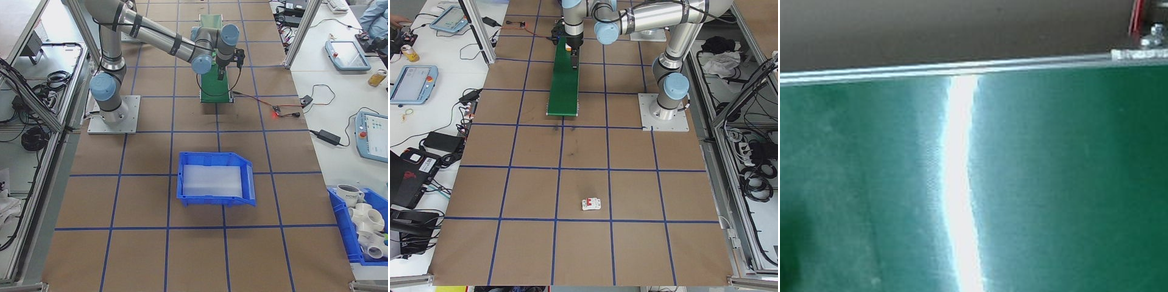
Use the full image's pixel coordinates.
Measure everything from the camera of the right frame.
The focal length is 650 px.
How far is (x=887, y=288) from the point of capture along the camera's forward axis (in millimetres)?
255

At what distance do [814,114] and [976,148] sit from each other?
66 millimetres

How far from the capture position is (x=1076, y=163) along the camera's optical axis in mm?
213

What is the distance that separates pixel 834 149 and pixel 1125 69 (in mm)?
114

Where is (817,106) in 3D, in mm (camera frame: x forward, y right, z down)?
(245, -59, -15)

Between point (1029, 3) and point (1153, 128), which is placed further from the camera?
point (1029, 3)

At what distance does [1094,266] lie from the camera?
8.67 inches

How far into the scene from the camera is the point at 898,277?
25.1 centimetres

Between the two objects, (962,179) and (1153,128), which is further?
(962,179)

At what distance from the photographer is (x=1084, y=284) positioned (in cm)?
22.3

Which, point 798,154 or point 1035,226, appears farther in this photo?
point 798,154

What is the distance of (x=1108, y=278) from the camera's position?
0.22 meters

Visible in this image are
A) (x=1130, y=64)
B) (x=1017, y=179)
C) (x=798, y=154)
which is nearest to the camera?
(x=1130, y=64)

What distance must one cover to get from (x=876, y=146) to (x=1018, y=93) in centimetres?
6.0

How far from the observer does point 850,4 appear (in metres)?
0.30

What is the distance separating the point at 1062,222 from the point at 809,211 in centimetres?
10.2

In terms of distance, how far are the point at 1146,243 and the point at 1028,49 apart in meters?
0.10

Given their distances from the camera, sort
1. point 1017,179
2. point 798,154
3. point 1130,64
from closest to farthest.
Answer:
point 1130,64, point 1017,179, point 798,154

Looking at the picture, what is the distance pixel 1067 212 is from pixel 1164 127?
4.4 centimetres

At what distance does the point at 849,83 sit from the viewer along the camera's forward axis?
0.24 metres

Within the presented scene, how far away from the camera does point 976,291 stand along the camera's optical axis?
0.787ft

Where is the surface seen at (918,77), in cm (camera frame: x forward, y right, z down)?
(22.5, -1.9, -2.4)

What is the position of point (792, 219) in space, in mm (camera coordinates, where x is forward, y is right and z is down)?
(264, -72, 29)
